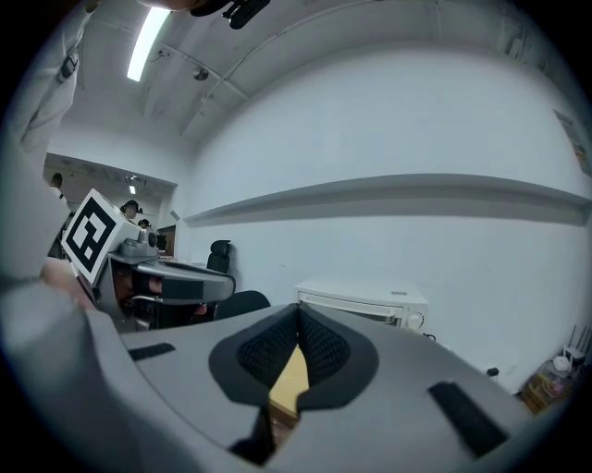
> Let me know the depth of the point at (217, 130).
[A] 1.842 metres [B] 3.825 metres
[A] 1.842 metres
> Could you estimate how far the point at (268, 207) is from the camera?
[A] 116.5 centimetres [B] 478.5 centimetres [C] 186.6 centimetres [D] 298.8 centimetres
[A] 116.5 centimetres
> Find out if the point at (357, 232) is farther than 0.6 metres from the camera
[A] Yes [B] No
[A] Yes
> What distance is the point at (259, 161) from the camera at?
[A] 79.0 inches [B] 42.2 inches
[B] 42.2 inches
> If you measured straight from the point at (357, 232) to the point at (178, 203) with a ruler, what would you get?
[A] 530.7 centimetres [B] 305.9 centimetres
[B] 305.9 centimetres
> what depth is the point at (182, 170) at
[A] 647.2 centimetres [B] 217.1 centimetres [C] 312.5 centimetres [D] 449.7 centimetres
[B] 217.1 centimetres
